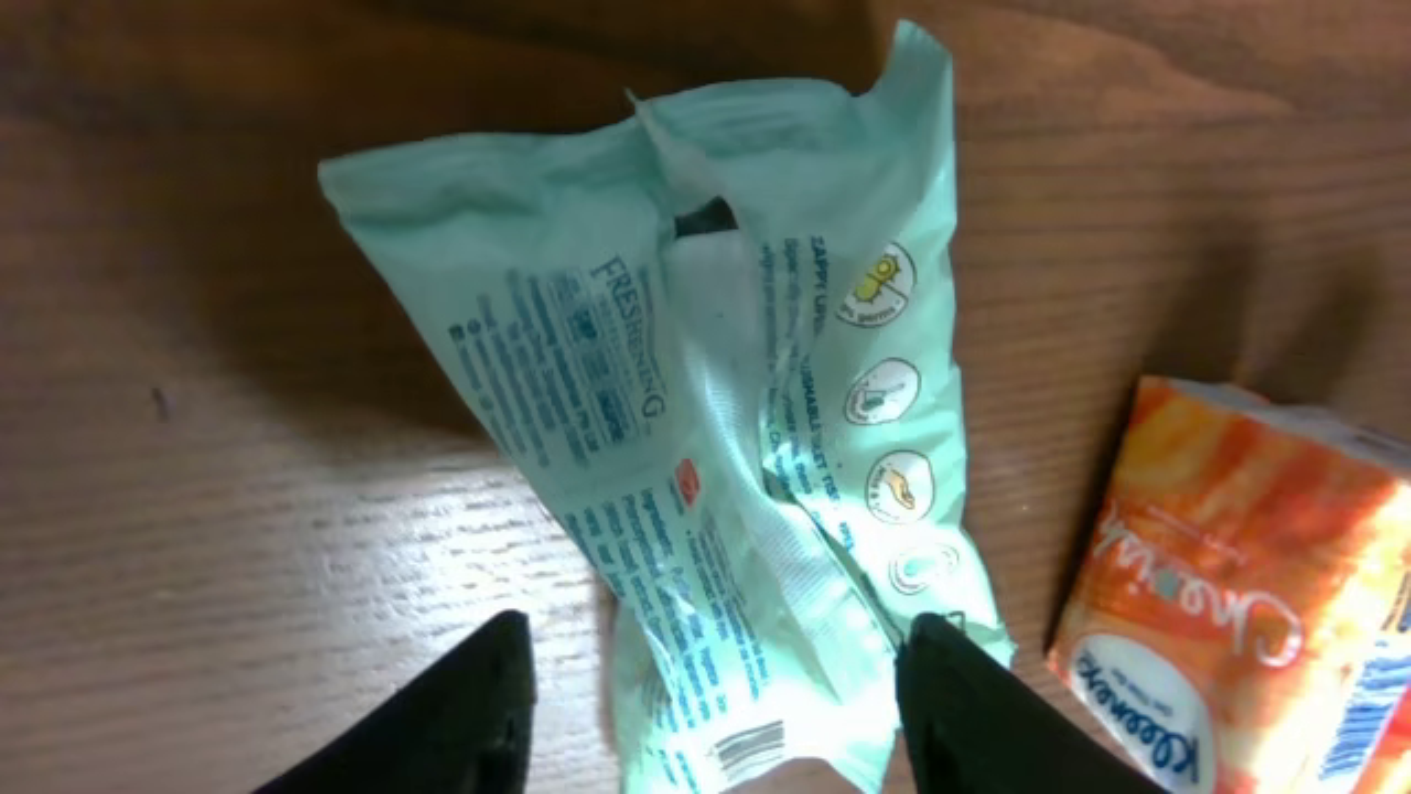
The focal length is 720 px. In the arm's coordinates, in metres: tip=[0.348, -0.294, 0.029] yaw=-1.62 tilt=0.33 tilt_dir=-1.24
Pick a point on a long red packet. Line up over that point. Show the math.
Long red packet: at (1231, 649)
Going straight down, the gripper lands at: (686, 615)
Error right in the image ≈ 0.094 m
Error up in the image ≈ -0.018 m
Image right, in the arm's axes = (cos(yaw), sin(yaw)) = (cos(-1.62), sin(-1.62)) = (-0.049, -0.999)
Image up, in the arm's axes = (-sin(yaw), cos(yaw)) = (0.999, -0.049)
Move = error right × image right + error up × image up = 0.094 × (-0.049, -0.999) + (-0.018) × (0.999, -0.049) = (-0.023, -0.093) m
Target = tip + move = (0.348, -0.294) + (-0.023, -0.093) = (0.325, -0.387) m
Length of the move = √((-0.023)² + (-0.093)²) = 0.096 m
Lined up before the move (within 0.02 m)? 0.096 ≥ 0.02, so no
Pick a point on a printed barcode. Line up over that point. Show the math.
Printed barcode: at (746, 750)
Going straight down, the gripper lands at: (686, 615)
Error right in the image ≈ 0.009 m
Error up in the image ≈ -0.028 m
Image right, in the arm's axes = (cos(yaw), sin(yaw)) = (cos(-1.62), sin(-1.62)) = (-0.049, -0.999)
Image up, in the arm's axes = (-sin(yaw), cos(yaw)) = (0.999, -0.049)
Move = error right × image right + error up × image up = 0.009 × (-0.049, -0.999) + (-0.028) × (0.999, -0.049) = (-0.028, -0.008) m
Target = tip + move = (0.348, -0.294) + (-0.028, -0.008) = (0.320, -0.302) m
Length of the move = √((-0.028)² + (-0.008)²) = 0.029 m
Lined up before the move (within 0.02 m)? 0.029 ≥ 0.02, so no
